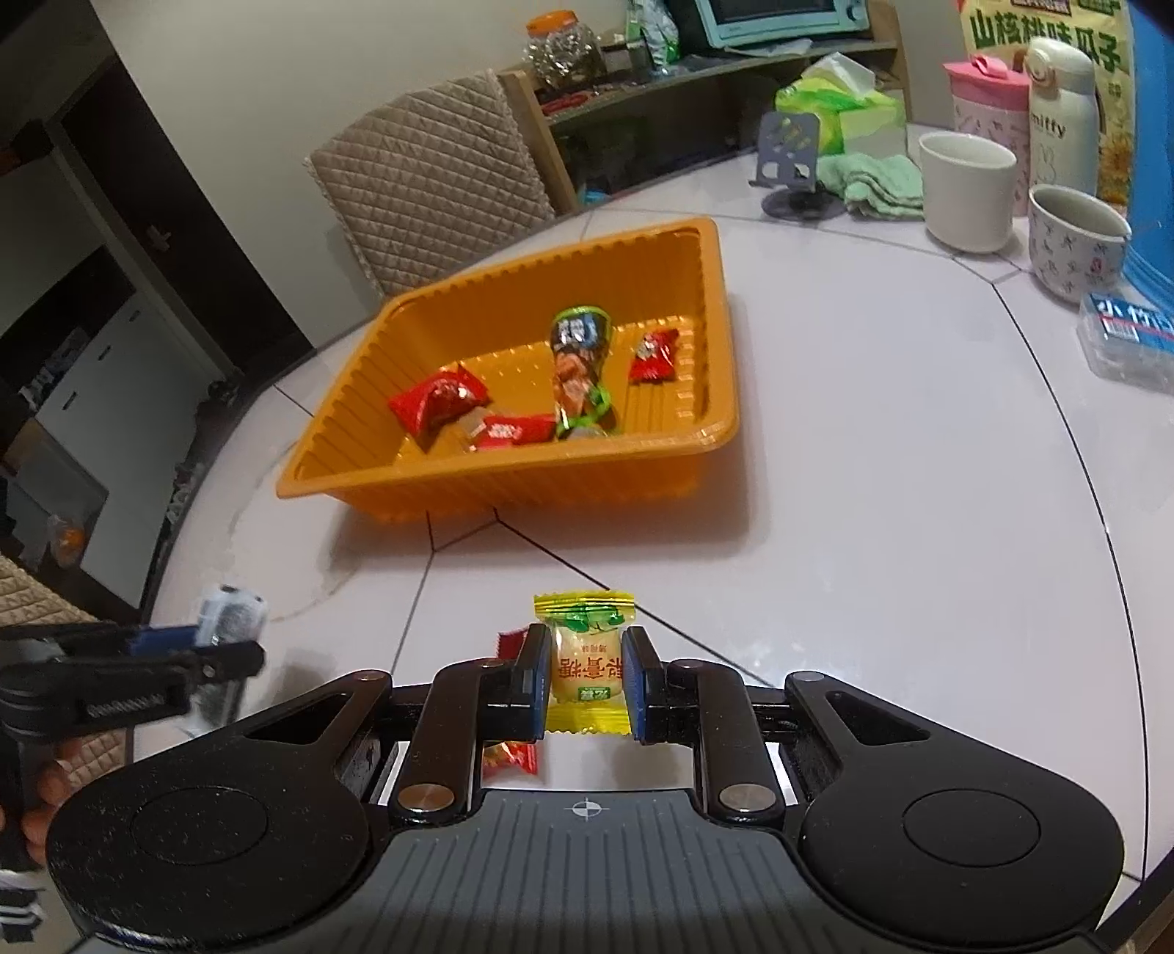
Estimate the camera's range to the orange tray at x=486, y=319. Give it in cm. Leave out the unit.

42

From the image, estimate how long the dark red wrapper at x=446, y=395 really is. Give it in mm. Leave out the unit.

64

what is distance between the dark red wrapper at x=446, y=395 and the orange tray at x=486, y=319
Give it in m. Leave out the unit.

0.08

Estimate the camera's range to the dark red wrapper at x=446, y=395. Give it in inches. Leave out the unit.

15

